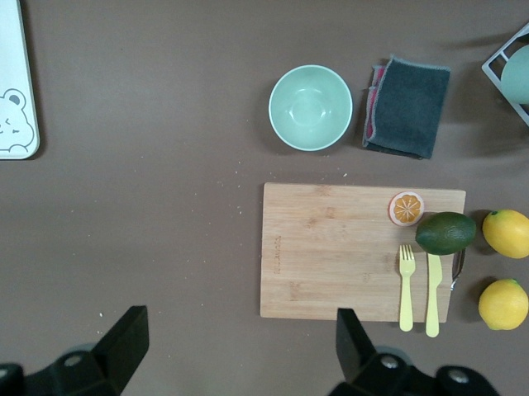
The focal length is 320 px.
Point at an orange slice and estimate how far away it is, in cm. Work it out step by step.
Position in the image: (407, 205)
Edge pixels: (388, 208), (424, 208)
Apparent size = 424 - 388 = 36 px
Actual size ~ 5.7 cm
Distance = focal length * actual size / apparent size = 320 * 5.7 / 36 = 50.7 cm
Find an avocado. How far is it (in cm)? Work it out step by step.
Position in the image: (445, 233)
Edge pixels: (445, 212), (445, 254)
Apparent size = 254 - 212 = 42 px
Actual size ~ 6.3 cm
Distance = focal length * actual size / apparent size = 320 * 6.3 / 42 = 48.0 cm
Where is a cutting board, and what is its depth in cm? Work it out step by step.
Position in the image: (331, 239)
Edge pixels: (360, 319), (364, 187)
Apparent size = sqrt((364 - 360)**2 + (319 - 187)**2) = 132 px
Actual size ~ 23.4 cm
Distance = focal length * actual size / apparent size = 320 * 23.4 / 132 = 56.7 cm
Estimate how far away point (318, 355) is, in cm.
58.9
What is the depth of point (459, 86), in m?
0.498
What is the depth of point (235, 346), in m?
0.589
